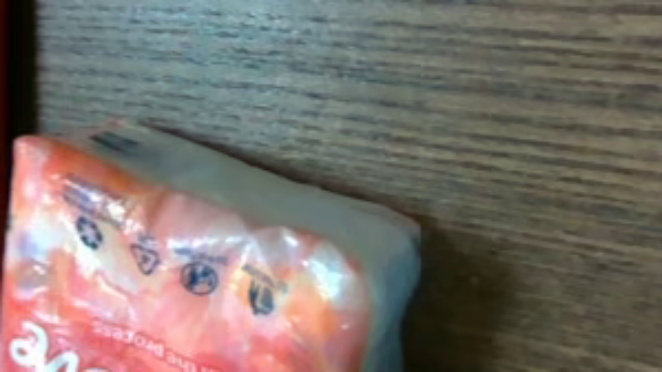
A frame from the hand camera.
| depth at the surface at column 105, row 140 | 101 millimeters. |
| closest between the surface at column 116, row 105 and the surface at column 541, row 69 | The surface at column 541, row 69. |
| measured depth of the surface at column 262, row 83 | 107 millimeters. |
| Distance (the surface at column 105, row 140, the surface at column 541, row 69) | 60 millimeters. |
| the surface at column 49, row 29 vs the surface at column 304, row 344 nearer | The surface at column 304, row 344. |
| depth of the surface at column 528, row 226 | 96 millimeters. |
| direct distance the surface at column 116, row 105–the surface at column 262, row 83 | 28 millimeters. |
